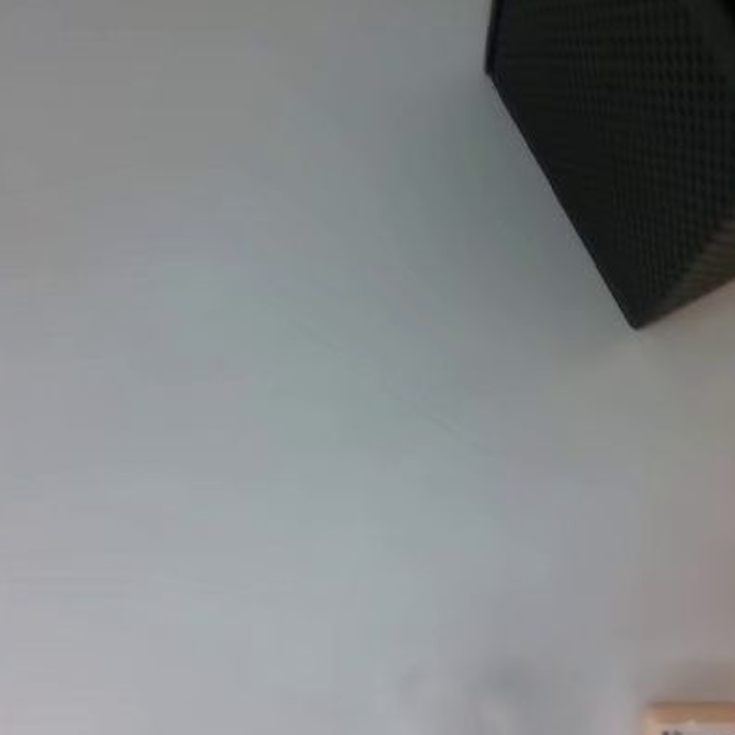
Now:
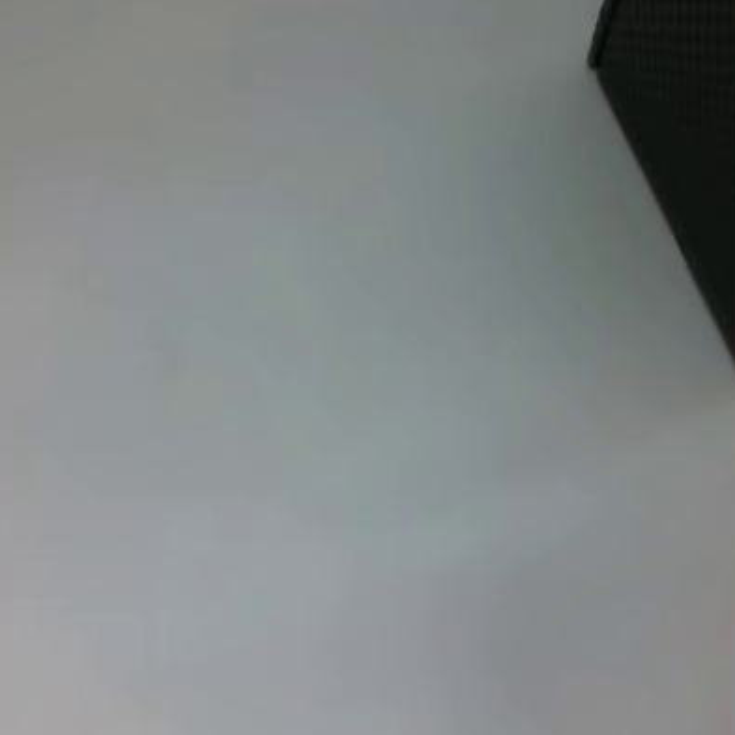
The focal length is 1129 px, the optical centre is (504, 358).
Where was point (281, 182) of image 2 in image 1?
[229, 183]
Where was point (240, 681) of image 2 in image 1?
[216, 600]
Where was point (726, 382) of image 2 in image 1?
[615, 334]
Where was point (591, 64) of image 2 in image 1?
[487, 70]
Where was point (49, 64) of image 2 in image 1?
[25, 94]
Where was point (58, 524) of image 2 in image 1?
[54, 478]
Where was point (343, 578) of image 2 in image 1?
[299, 510]
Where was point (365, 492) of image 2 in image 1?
[314, 438]
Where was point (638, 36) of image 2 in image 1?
[518, 44]
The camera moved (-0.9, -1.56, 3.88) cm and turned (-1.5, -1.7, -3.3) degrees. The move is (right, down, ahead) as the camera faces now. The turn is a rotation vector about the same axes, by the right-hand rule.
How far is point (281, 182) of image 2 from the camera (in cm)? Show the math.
Match in image 1: (229, 183)
Lens distortion: small
Corrected for the turn = (229, 183) rotated by (1.5, 1.7, 3.3) degrees = (274, 139)
Shift in y = 139 - 182 = -43 px
Pixels from centre = 139 - 358 = -219 px
Depth = (focal length * move down - pixels from centre * move ahead) / shift = (1129 * (-1.56) - (-219) * 3.88) / (-43) = (-1761.24 - (-849.72)) / (-43) = -911.52 / (-43) = 21.2 cm
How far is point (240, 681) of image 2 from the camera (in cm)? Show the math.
Match in image 1: (216, 600)
Lens distortion: small
Corrected for the turn = (216, 600) rotated by (1.5, 1.7, 3.3) degrees = (240, 552)
Shift in y = 552 - 681 = -129 px
Pixels from centre = 552 - 358 = 194 px
Depth = (focal length * move down - pixels from centre * move ahead) / shift = (1129 * (-1.56) - 194 * 3.88) / (-129) = (-1761.24 - 752.72) / (-129) = -2513.96 / (-129) = 19.5 cm
